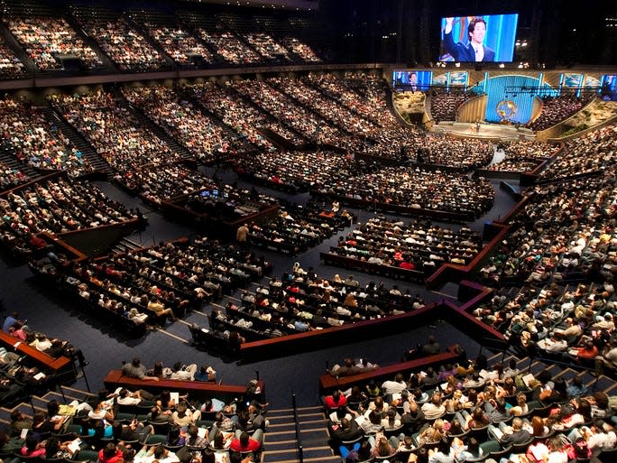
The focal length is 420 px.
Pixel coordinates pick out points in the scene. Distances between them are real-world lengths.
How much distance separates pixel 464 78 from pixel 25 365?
57982 mm

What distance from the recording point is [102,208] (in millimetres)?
21928

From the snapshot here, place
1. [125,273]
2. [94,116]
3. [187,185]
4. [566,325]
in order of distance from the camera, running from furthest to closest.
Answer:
[94,116], [187,185], [125,273], [566,325]

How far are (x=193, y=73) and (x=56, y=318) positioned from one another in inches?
1513

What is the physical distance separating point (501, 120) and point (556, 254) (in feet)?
145

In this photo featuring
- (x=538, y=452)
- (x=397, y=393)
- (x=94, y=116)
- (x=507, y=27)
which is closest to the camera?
(x=538, y=452)

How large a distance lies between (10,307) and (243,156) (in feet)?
78.3

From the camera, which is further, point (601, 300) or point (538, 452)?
point (601, 300)

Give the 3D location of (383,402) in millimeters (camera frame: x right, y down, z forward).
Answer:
(1547, 3523, 8567)

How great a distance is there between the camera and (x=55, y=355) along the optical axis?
10442 mm

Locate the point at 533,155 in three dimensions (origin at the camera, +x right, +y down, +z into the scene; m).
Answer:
(19.65, -6.61, 36.37)

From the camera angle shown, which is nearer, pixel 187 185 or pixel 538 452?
pixel 538 452

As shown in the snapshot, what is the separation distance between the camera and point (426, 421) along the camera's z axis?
318 inches

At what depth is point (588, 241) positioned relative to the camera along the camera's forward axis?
15510 millimetres

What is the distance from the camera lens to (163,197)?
978 inches

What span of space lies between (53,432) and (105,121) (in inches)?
1334

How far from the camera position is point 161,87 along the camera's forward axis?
4522cm

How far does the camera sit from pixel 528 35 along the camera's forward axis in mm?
50603

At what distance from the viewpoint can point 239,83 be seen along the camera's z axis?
50612 millimetres

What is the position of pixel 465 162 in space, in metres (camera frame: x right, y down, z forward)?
(13.06, -5.72, 34.79)

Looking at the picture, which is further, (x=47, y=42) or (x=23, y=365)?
(x=47, y=42)

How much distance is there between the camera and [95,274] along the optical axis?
15.4 meters

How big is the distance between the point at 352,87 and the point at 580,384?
56.3 m
